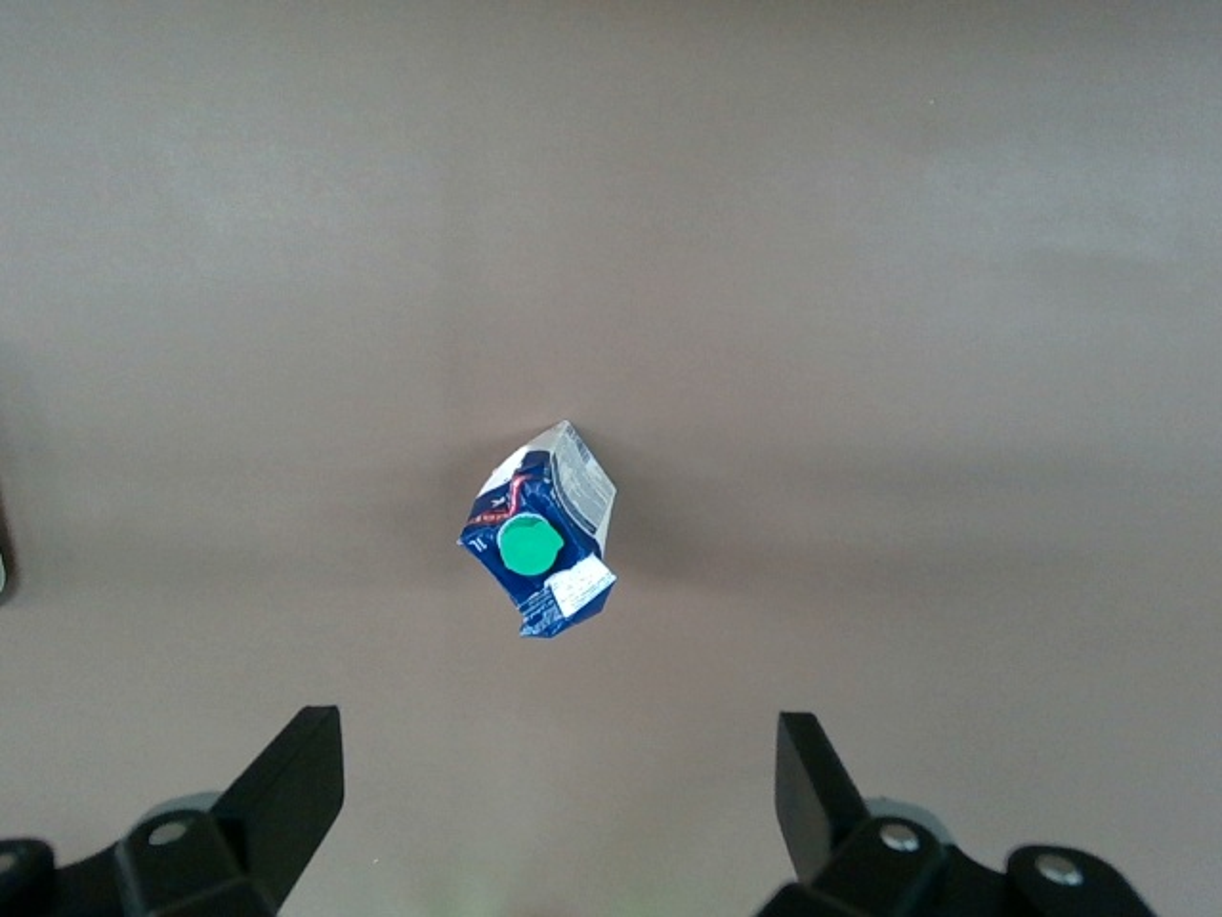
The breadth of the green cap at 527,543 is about 33 mm.
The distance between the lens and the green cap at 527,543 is 399 mm.
